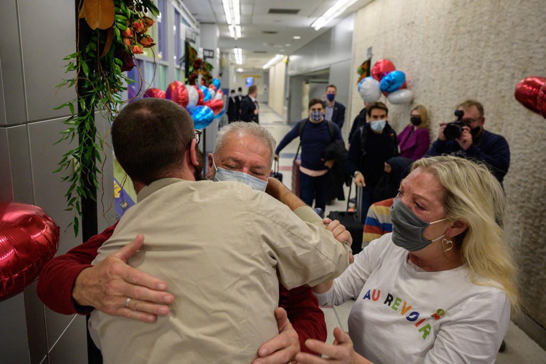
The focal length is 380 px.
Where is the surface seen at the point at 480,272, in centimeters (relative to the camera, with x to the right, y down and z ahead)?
(73, 32, 133)

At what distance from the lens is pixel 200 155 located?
50.2 inches

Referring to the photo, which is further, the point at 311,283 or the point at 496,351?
the point at 496,351

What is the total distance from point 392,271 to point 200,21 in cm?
1077

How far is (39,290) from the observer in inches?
43.9

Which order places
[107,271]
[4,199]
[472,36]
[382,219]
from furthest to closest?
1. [472,36]
2. [382,219]
3. [4,199]
4. [107,271]

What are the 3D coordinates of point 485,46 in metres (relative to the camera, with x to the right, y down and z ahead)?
(2.16, -1.38, 3.85)

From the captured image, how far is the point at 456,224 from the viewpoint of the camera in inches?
56.2

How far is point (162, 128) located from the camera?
1070 millimetres

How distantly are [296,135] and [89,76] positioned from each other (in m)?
3.42

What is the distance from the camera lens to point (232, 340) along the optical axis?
83cm

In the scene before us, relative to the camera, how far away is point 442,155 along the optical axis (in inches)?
66.4

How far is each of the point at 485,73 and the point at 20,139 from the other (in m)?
4.04

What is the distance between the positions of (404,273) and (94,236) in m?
1.15

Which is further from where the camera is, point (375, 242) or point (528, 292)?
point (528, 292)

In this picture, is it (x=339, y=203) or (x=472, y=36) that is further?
(x=339, y=203)

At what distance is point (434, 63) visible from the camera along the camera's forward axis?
201 inches

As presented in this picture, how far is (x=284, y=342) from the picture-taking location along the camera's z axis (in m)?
0.93

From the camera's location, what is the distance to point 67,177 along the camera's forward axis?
156cm

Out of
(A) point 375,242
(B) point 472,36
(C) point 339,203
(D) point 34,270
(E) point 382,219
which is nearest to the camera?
(D) point 34,270

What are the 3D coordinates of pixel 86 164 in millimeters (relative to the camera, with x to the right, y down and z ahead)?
(-778, -72, 1580)

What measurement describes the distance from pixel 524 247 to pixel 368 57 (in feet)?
19.0

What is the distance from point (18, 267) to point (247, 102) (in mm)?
9319
